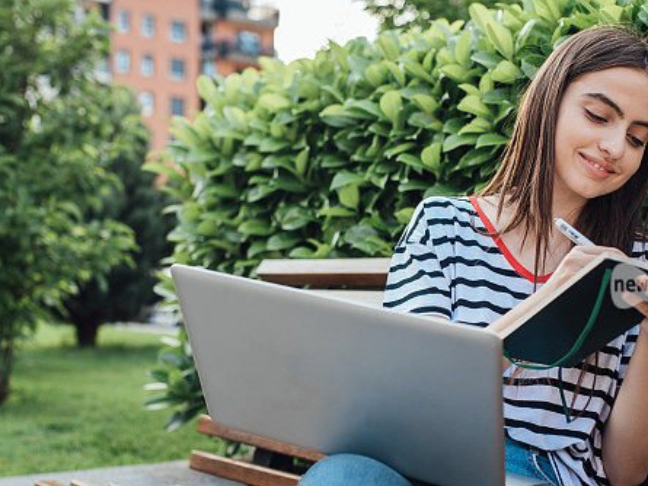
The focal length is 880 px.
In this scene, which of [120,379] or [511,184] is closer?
[511,184]

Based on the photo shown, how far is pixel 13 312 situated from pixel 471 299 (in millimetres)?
5246

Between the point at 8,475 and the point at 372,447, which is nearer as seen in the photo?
the point at 372,447

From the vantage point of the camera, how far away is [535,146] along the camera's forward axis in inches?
73.9

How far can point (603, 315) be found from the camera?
1.40 m

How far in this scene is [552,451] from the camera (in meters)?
1.66

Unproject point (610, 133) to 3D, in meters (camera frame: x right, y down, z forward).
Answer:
(0.58, -0.22, 1.75)

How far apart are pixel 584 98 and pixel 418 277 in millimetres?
494

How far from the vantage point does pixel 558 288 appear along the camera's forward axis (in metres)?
1.31

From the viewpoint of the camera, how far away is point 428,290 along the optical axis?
70.9 inches

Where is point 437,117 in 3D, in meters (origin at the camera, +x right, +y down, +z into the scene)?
(0.36, -0.39, 2.75)

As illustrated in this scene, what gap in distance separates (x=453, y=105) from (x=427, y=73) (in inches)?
6.8

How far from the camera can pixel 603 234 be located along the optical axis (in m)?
1.87

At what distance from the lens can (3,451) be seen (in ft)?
15.1

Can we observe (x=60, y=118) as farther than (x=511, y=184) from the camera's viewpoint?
Yes

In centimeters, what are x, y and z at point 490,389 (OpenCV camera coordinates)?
(24, 21, 126)

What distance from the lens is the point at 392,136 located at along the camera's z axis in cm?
280

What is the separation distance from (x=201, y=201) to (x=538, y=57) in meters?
1.66

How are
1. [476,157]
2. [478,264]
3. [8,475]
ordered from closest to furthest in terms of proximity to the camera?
[478,264] → [476,157] → [8,475]

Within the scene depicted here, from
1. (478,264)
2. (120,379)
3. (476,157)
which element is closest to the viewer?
(478,264)

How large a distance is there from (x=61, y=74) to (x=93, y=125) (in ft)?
1.38

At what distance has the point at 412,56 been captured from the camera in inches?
110

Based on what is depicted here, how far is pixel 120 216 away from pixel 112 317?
1.49m
